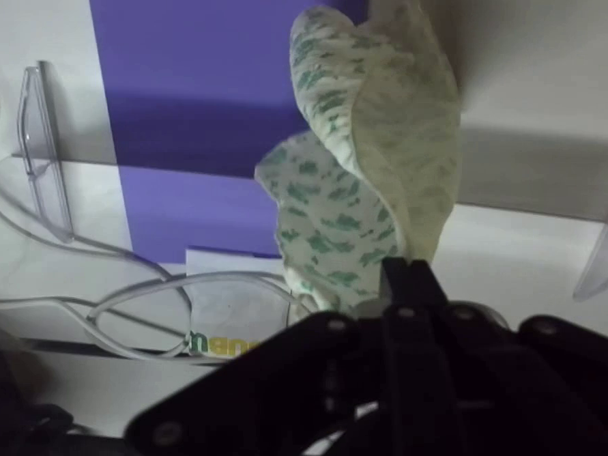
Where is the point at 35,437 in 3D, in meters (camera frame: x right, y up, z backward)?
(-0.389, -0.305, -0.732)

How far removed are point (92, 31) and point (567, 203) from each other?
0.513 metres

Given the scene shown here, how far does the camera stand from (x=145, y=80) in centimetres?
50.1

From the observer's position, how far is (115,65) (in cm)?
49.6

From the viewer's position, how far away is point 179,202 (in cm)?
55.8

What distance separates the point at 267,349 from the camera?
0.360 feet

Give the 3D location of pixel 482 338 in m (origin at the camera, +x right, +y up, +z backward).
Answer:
(0.041, -0.026, -0.115)

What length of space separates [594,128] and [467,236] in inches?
6.47

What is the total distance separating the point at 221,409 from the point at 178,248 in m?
0.509

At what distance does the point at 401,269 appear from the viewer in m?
0.157

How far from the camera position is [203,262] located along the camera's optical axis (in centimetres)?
59.0

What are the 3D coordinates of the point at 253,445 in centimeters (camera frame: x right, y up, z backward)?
(-0.9, -3.8, -8.7)

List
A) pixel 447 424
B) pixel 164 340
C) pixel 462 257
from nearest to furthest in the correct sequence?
1. pixel 447 424
2. pixel 462 257
3. pixel 164 340

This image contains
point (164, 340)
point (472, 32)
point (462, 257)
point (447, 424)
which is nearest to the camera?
point (447, 424)

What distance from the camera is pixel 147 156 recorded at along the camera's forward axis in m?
0.536

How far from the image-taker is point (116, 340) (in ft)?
2.133

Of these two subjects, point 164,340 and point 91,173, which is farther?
point 164,340

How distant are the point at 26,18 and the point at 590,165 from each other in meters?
0.575

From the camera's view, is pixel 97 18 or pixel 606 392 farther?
pixel 97 18

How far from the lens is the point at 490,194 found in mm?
534

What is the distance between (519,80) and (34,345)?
663 millimetres

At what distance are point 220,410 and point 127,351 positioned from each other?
2.033 feet

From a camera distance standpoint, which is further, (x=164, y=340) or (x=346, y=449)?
(x=164, y=340)
